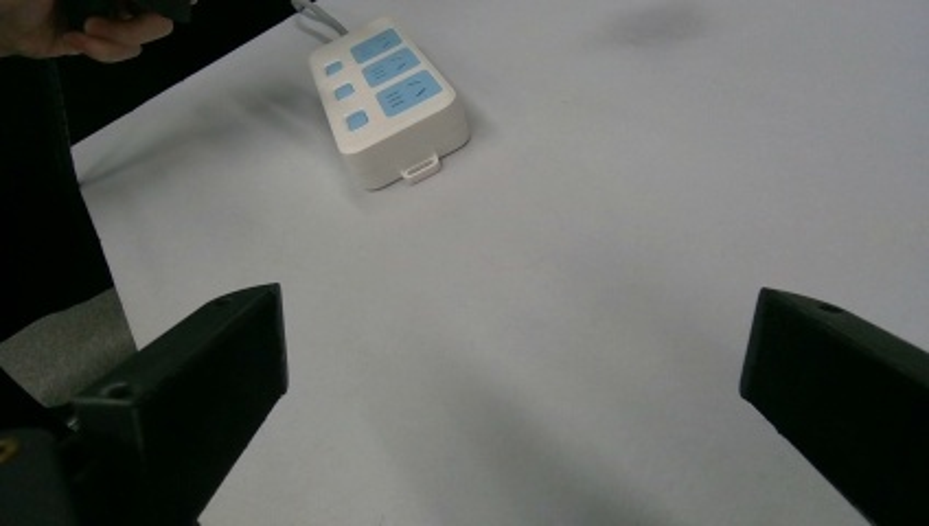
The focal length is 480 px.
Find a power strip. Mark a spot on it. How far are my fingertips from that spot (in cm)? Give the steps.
Where the fingertips would meet: at (501, 299), depth ≈ 11.2 cm
Power strip: at (391, 101), depth ≈ 26.3 cm
Forward = object depth − fingertip depth = 26.3 − 11.2 = 15.1 cm
Right of the fingertips ≈ -4.9 cm
Down from the fingertips ≈ -9.8 cm
Straight-line distance = √(forward² + right² + down²) = √(15.1² + (-4.9)² + (-9.8)²) = 18.7 cm
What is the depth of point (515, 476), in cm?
15.0
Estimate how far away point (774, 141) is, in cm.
19.9
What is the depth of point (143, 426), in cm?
6.0
